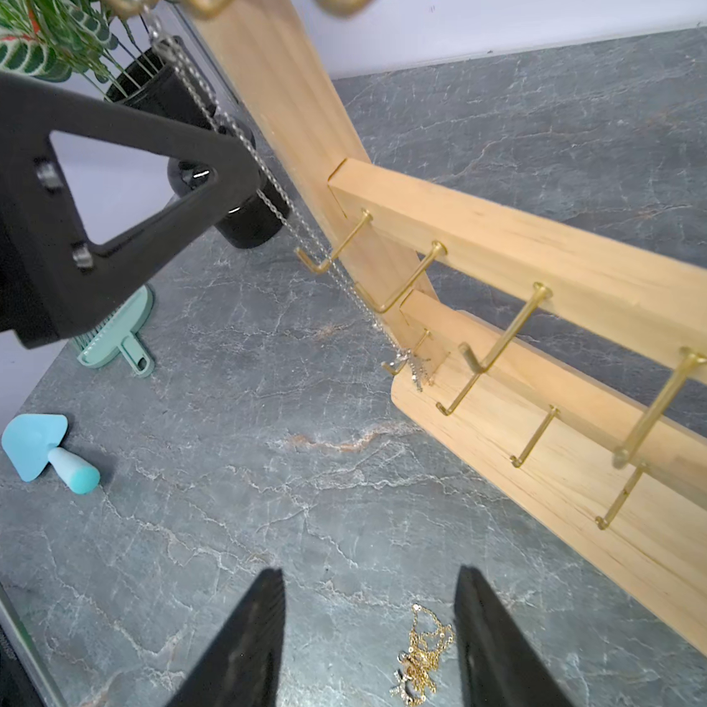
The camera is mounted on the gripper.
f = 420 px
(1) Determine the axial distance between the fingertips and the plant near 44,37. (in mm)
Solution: 335
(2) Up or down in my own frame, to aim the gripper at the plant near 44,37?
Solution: up
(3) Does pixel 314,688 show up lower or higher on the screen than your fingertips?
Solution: lower
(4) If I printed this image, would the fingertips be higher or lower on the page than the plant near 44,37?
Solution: lower
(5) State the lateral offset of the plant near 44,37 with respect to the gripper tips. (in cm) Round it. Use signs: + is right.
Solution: -26
